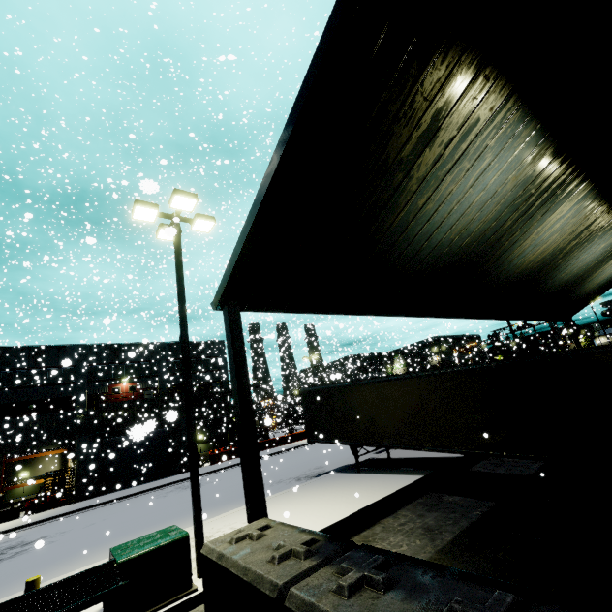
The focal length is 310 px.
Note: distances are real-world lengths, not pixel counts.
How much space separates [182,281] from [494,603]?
9.30m

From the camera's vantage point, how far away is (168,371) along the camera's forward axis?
128 ft

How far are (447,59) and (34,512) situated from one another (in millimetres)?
34250

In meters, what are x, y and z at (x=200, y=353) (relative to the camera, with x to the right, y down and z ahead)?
(-14.26, 6.52, 42.06)

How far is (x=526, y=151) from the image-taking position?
21.2 feet

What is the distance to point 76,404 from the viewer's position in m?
32.3

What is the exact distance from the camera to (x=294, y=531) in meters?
3.69

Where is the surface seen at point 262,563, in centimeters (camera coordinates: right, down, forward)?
(-42, 252, 303)

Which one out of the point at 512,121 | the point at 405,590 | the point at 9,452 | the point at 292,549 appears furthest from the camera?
the point at 9,452

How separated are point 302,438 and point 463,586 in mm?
37716

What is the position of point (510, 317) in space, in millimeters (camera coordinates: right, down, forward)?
(9746, 539, 14701)

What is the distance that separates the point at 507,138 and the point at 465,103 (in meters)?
1.65

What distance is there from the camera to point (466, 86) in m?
4.78

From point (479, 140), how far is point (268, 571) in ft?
23.4

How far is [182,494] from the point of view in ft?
64.0

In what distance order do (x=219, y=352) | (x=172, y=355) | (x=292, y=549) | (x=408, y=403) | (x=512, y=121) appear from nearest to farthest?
(x=292, y=549)
(x=512, y=121)
(x=408, y=403)
(x=172, y=355)
(x=219, y=352)

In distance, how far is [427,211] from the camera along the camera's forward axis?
21.5 feet

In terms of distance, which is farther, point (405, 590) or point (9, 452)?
point (9, 452)

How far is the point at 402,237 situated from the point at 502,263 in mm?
5226

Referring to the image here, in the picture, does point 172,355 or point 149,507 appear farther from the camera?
point 172,355

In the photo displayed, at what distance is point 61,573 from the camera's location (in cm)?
996

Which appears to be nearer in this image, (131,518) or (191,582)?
(191,582)

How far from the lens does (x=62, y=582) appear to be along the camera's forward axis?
2.74 meters
